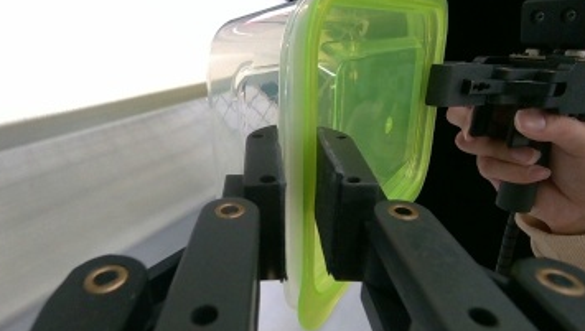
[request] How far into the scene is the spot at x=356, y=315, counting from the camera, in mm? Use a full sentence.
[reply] The spot at x=356, y=315 sits 429 millimeters from the camera.
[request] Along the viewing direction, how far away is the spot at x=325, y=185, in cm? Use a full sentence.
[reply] The z-distance from the camera to the spot at x=325, y=185 is 9.5 centimeters.
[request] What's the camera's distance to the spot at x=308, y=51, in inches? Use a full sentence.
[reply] The camera sees the spot at x=308, y=51 at a depth of 3.9 inches.
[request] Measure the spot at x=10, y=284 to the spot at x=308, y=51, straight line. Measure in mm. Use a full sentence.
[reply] The real-world distance between the spot at x=10, y=284 and the spot at x=308, y=51 is approximately 298 millimeters.
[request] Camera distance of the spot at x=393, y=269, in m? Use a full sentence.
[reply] The range from the camera to the spot at x=393, y=269 is 0.067 meters.
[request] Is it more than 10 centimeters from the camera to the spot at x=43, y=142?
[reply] yes
